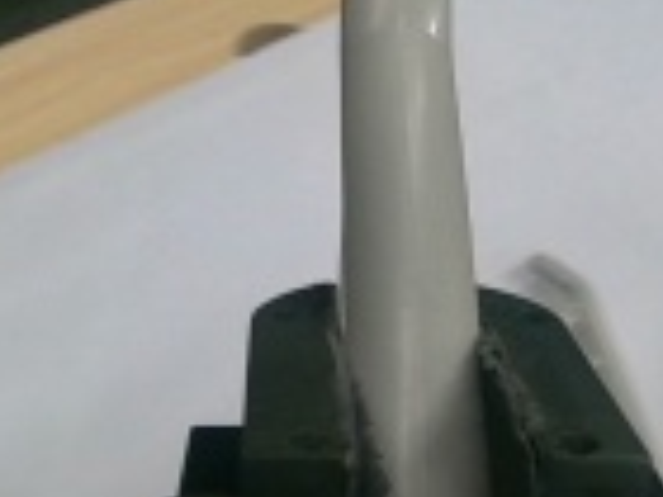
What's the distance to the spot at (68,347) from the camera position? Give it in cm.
Somewhere near 40.7 cm.
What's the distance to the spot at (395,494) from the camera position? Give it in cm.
Somewhere near 9.0 cm.
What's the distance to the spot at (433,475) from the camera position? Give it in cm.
Somewhere near 9.1 cm.
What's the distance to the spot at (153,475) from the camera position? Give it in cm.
Somewhere near 37.3 cm.
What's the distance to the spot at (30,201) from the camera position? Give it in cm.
Somewhere near 45.6 cm.
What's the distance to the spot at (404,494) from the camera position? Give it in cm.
Somewhere near 9.0 cm.
